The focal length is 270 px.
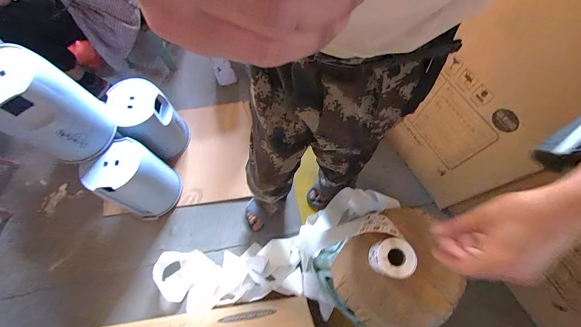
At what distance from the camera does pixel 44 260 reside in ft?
4.526

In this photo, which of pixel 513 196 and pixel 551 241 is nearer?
pixel 551 241

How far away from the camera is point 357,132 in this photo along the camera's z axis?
610 millimetres

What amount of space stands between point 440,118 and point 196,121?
1.181 meters

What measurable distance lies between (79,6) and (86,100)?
0.409 m

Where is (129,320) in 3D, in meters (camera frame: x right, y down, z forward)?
(-0.706, 0.689, 1.197)

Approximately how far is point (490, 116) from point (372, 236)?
0.502m

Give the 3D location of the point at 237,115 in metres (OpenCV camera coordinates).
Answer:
(-0.301, -0.270, 1.534)

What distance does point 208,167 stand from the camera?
1447 millimetres

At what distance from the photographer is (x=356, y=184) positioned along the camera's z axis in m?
1.329

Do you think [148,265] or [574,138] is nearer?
[574,138]

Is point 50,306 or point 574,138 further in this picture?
point 50,306

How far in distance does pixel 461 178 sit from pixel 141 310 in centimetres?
147.1

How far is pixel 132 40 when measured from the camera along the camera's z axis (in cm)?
145.7

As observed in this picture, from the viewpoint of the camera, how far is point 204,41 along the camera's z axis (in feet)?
0.313

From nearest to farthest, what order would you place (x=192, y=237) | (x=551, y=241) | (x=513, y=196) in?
(x=551, y=241), (x=513, y=196), (x=192, y=237)

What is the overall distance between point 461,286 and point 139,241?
152.2 cm

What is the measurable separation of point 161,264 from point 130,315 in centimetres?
25.3

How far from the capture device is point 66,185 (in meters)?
1.506

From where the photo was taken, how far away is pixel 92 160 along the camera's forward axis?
1.081 metres

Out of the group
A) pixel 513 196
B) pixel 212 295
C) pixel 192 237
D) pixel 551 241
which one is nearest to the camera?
pixel 551 241

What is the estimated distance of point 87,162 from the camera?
41.93 inches

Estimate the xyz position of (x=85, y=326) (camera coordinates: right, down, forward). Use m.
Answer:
(-1.015, 0.809, 1.352)
